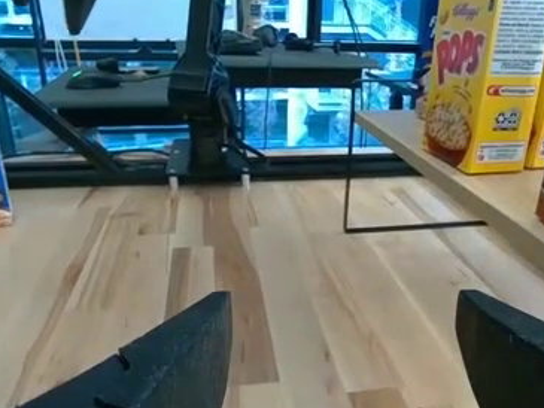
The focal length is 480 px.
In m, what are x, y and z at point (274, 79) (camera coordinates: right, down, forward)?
(0.009, -0.289, 1.141)

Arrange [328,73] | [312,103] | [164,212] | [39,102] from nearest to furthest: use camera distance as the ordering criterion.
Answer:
1. [164,212]
2. [39,102]
3. [328,73]
4. [312,103]

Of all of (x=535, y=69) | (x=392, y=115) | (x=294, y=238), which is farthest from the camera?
(x=294, y=238)

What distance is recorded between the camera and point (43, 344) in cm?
38.7

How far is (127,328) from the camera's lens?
0.407 metres

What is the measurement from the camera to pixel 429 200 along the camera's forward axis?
27.28 inches

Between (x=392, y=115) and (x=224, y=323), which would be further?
(x=392, y=115)

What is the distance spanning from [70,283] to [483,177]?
38.4 cm

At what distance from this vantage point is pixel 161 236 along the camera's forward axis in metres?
0.578

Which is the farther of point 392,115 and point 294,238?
point 294,238

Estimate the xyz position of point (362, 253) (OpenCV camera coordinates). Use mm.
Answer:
(103, 56, 536)

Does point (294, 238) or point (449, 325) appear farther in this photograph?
point (294, 238)

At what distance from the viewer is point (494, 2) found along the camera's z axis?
28.3 cm

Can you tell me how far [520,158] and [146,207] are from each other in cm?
47.9

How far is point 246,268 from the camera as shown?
0.503 m

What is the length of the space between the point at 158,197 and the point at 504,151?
49.4cm

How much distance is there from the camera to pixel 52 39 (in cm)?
332.1

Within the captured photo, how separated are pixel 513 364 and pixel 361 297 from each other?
37.9 cm

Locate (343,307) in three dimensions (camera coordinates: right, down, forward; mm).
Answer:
(66, 94, 433)

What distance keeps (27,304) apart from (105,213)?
21.4cm

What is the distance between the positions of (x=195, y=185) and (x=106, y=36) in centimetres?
287.8

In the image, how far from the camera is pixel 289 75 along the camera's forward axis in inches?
45.09

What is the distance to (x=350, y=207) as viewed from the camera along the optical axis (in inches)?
25.97
